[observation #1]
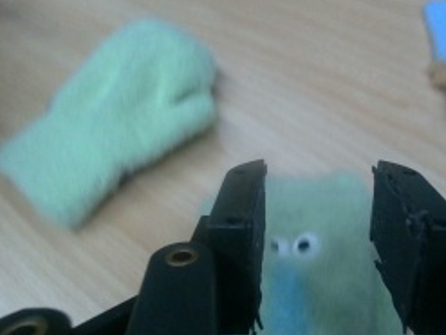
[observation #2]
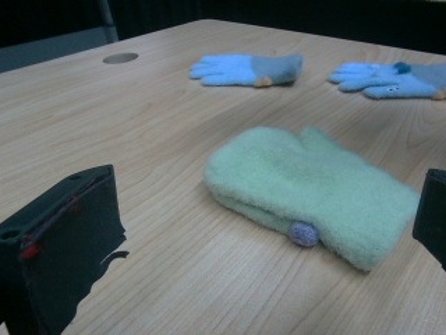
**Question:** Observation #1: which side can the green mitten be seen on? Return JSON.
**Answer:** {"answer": "left"}

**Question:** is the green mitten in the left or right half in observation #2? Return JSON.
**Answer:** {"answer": "right"}

